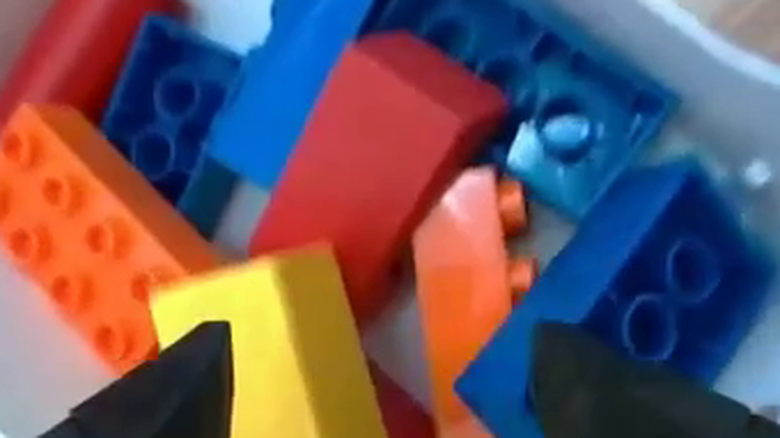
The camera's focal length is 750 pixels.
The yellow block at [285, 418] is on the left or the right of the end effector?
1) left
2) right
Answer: 1
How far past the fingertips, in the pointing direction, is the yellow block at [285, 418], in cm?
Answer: 2.0 centimeters
